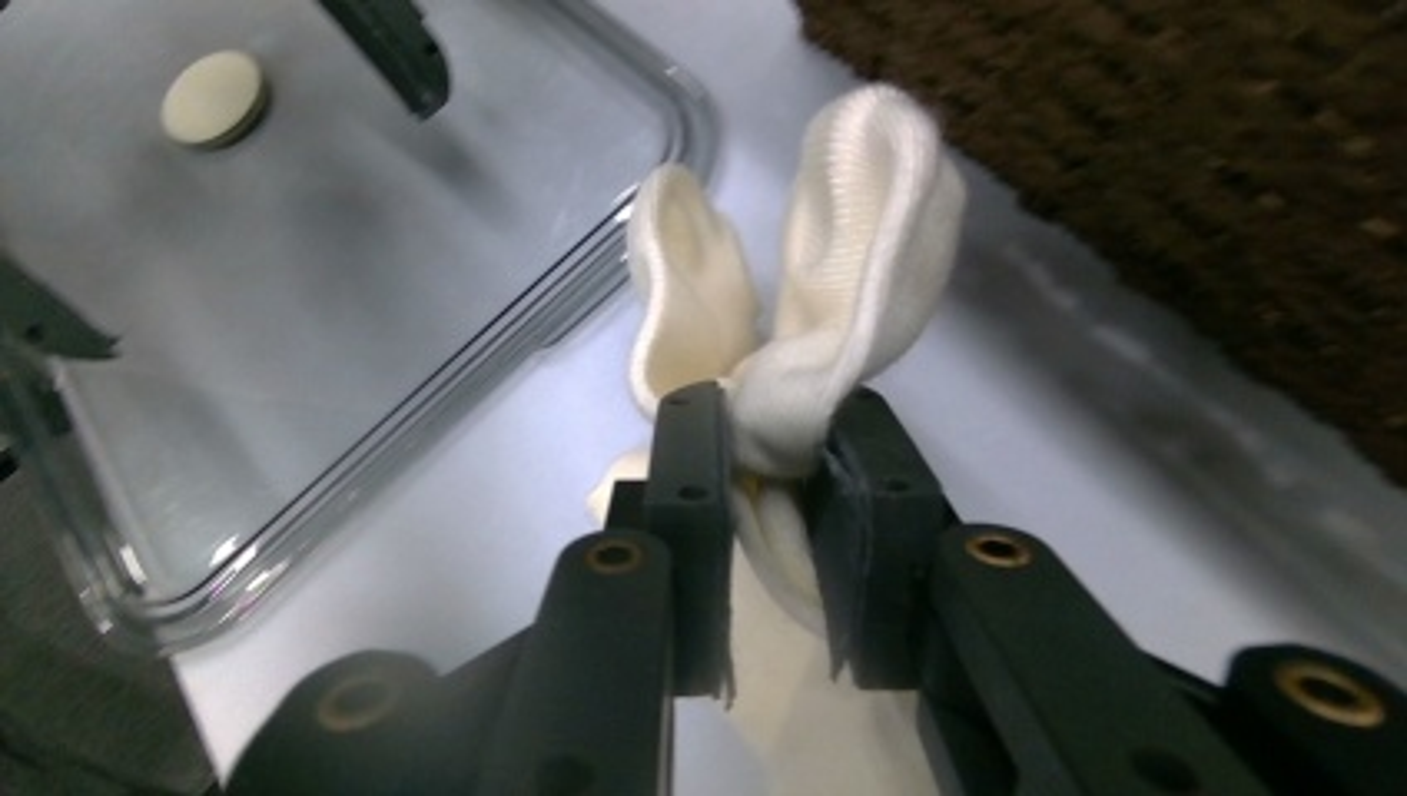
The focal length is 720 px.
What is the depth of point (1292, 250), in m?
0.118
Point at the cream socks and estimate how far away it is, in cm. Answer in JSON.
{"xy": [798, 333], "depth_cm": 9.9}
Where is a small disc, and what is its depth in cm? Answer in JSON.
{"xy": [214, 97], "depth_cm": 22.7}
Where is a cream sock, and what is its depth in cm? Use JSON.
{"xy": [831, 283], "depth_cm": 9.5}
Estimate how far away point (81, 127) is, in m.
0.243
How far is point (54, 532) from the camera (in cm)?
19.1
